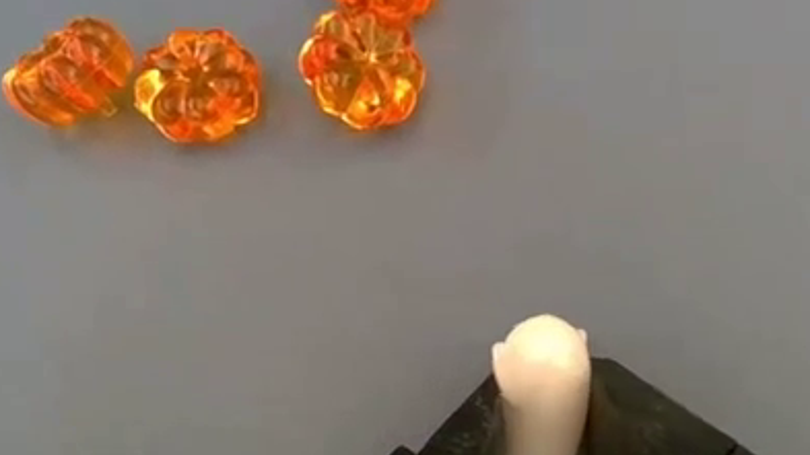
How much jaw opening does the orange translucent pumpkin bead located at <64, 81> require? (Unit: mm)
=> About 24 mm.
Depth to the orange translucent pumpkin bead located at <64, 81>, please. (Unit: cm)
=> Looks like 12.7 cm.
